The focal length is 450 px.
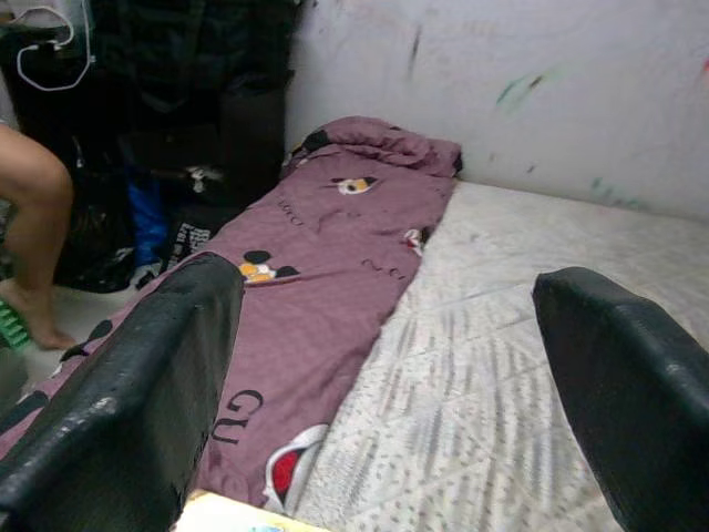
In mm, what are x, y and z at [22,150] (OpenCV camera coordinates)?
(-634, -215, 861)

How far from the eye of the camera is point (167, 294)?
74mm

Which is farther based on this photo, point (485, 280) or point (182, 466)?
point (485, 280)

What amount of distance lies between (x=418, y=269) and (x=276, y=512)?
54.1cm

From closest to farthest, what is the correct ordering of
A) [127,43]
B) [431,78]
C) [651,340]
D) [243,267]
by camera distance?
[651,340]
[243,267]
[127,43]
[431,78]

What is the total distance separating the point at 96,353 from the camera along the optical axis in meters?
0.061

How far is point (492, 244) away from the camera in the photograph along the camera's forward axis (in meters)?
1.010

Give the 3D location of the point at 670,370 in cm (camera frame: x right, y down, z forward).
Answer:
(4.3, 1.5, 6.2)

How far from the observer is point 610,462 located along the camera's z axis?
75 millimetres

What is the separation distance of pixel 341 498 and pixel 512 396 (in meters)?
0.278

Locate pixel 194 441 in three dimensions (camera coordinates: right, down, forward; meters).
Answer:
(-0.026, 0.029, 0.074)

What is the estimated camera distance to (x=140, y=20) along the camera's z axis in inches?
39.37

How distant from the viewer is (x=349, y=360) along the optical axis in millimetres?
629

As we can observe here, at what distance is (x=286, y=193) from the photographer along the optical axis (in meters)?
1.099

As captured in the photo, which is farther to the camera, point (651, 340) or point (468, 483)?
point (468, 483)

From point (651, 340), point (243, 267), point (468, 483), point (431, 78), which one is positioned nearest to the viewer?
point (651, 340)

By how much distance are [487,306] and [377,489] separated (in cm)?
41.4

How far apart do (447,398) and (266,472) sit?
10.04 inches

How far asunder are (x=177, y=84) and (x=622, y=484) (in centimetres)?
115.4

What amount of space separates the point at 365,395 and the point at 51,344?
931 mm

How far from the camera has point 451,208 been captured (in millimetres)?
1167

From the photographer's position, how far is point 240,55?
1.014 meters

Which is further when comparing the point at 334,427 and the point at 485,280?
the point at 485,280
